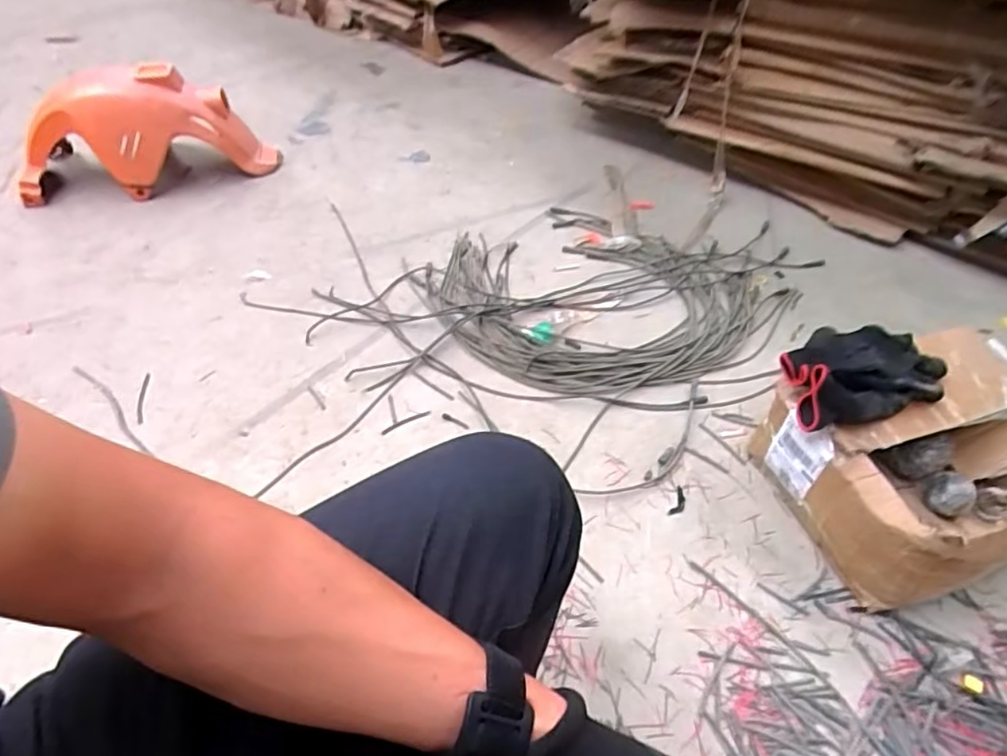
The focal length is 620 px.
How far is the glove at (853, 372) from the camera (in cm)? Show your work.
Endpoints: (789, 383), (945, 361)
Physical size ≈ 18.1 cm
Size in pixels = sqrt((945 - 789)^2 + (383 - 361)^2) = 158 px
Distance = focal length * physical size / size in pixels = 620 * 18.1 / 158 = 71.0 cm
